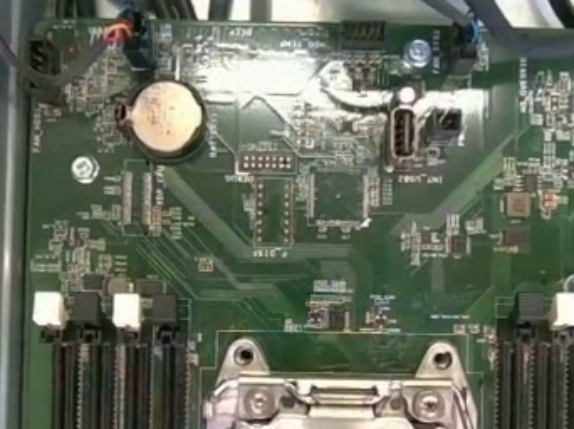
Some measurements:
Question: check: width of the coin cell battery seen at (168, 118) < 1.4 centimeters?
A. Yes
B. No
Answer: B

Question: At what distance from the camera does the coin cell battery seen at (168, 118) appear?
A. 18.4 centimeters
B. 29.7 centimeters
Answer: A

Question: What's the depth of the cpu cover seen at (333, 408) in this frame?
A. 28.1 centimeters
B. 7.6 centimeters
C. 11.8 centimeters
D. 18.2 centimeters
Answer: D

